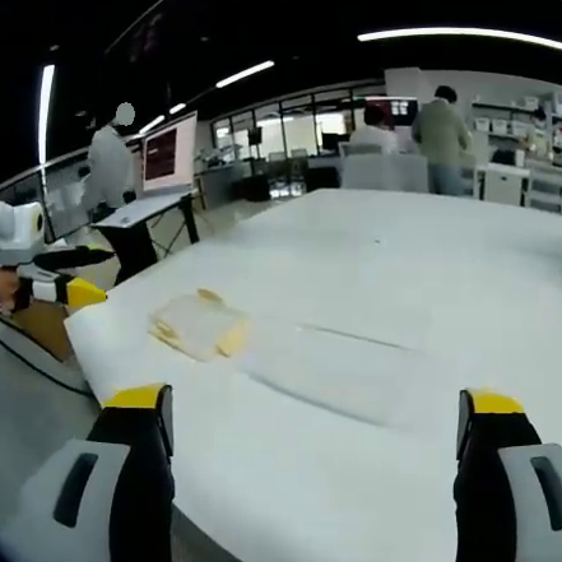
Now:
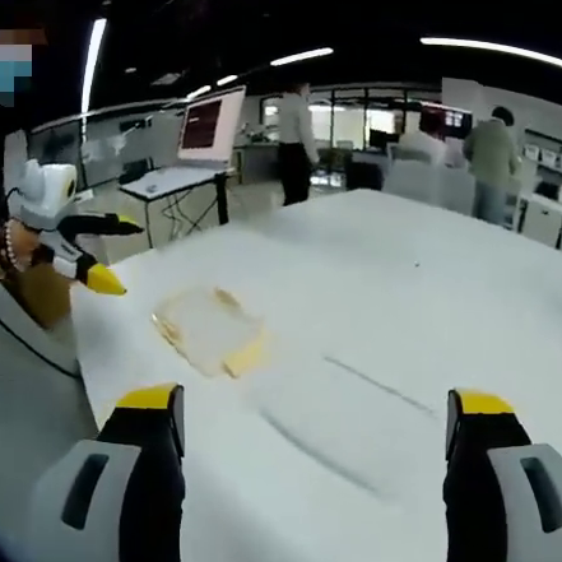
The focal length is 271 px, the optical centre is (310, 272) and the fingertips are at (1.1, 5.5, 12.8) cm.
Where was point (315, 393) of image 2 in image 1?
[304, 355]
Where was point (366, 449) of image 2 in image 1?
[362, 391]
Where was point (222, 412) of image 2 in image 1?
[222, 386]
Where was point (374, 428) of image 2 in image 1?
[366, 373]
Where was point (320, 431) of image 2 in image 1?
[316, 384]
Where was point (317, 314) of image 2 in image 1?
[294, 295]
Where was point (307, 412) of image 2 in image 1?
[300, 371]
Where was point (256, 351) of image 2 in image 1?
[245, 333]
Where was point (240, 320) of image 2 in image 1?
[226, 312]
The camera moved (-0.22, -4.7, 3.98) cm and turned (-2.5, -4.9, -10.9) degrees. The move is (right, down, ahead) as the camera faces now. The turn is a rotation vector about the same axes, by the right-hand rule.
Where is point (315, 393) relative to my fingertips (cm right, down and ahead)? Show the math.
In image 1: (304, 355)
Lens distortion: too large to triangulate
Estimated depth ≈ 26.9 cm
Right of the camera ≈ 0.6 cm
Down from the camera ≈ 12.9 cm
From the fingertips = (right, down, depth) - fingertips = (0.6, 12.9, 26.9) - (1.1, 5.5, 12.8) = (-0.5, 7.4, 14.1) cm
Between the fingers? no
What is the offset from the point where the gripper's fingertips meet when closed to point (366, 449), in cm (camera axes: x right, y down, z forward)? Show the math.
In image 1: (362, 391)
Lens distortion: too large to triangulate
Estimated depth ≈ 20.9 cm
Right of the camera ≈ 5.2 cm
Down from the camera ≈ 16.4 cm
From the fingertips = (right, down, depth) - fingertips = (5.2, 16.4, 20.9) - (1.1, 5.5, 12.8) = (4.1, 10.9, 8.1) cm
Between the fingers? no
